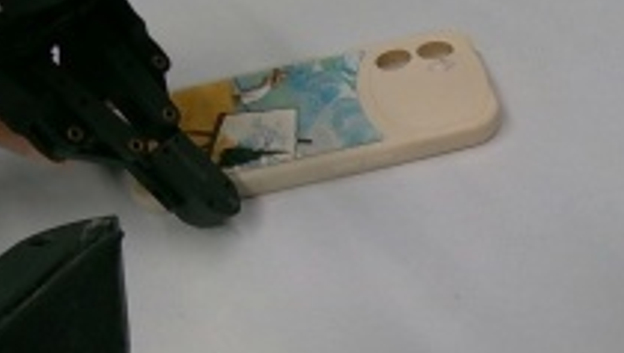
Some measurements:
Could you estimate how far the point at (337, 223) is from the camera in centimetres?
=> ~26.6 cm
Is the point at (46, 268) set back farther from the camera than the point at (610, 232)? True or false?
=> False
How far is the point at (610, 232) away from the point at (438, 78) in centimetres?
=> ~11.4 cm
Between the point at (337, 223) and the point at (46, 268), how far is it in centimetres?
=> ~19.2 cm
Distance of the point at (361, 203) from camera < 47 cm? True or false?
=> True
Compute the depth of the point at (438, 78) in camera coordinates. Answer in centimetres.
=> ~30.5 cm
What is the true 3D distance from the point at (251, 54) to the point at (361, 203) in centimetres?
=> ~14.1 cm
Say the depth of the point at (251, 54). Answer in centimetres.
=> ~37.3 cm
